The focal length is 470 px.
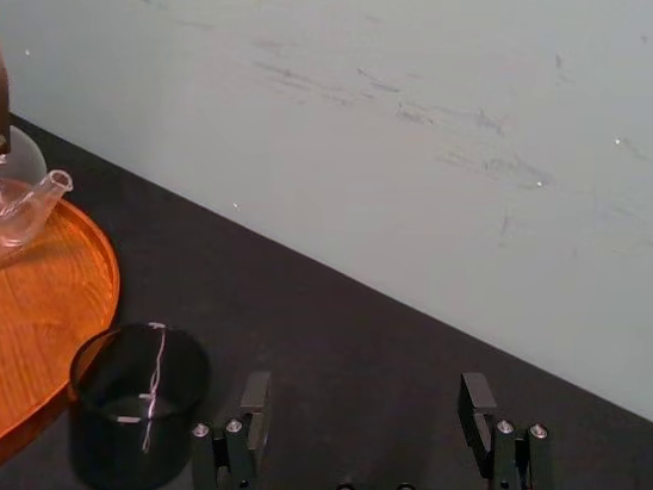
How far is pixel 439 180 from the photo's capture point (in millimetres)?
400

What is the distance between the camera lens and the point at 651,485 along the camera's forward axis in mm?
339

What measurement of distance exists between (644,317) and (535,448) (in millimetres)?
309

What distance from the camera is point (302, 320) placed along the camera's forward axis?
396 mm

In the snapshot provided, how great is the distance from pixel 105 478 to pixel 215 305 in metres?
0.166

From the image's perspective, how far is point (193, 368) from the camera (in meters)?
0.269

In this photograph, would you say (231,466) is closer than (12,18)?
Yes

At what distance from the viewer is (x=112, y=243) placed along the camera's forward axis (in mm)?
417

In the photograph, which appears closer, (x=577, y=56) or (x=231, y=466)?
(x=231, y=466)

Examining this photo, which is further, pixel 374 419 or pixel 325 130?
pixel 325 130

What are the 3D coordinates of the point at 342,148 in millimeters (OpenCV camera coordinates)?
(15, -87, 424)

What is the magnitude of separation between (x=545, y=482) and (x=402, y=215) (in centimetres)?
30.7

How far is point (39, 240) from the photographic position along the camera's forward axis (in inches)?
15.23

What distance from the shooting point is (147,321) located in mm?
348

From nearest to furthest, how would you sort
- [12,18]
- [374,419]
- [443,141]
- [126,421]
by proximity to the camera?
1. [126,421]
2. [374,419]
3. [443,141]
4. [12,18]

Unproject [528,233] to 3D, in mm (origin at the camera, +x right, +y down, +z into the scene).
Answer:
(170, -10, 387)

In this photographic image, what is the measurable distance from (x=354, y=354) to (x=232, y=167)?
228 millimetres

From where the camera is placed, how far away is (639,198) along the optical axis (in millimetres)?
344

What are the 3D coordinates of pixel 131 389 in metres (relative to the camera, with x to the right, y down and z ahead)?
(-0.116, 0.086, 0.285)

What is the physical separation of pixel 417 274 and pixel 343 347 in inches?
4.39

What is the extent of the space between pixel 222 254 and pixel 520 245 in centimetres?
26.9

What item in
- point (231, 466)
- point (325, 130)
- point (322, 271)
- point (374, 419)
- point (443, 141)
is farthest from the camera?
point (322, 271)

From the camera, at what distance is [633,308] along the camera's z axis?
0.377 metres
